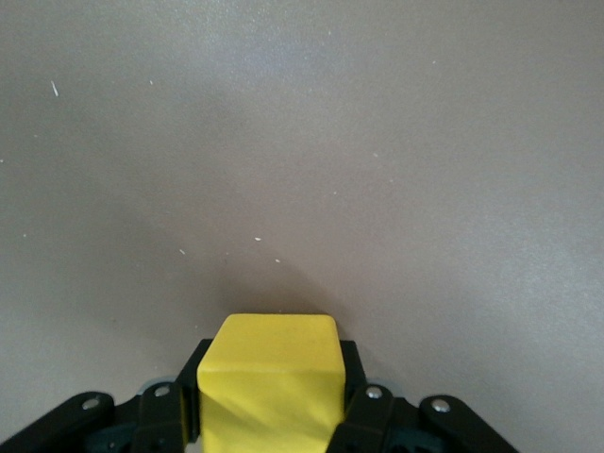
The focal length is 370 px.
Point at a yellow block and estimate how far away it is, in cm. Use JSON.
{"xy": [271, 375], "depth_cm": 11.4}
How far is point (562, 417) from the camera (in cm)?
16.5
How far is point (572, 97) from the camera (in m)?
0.146
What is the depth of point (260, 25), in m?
0.149
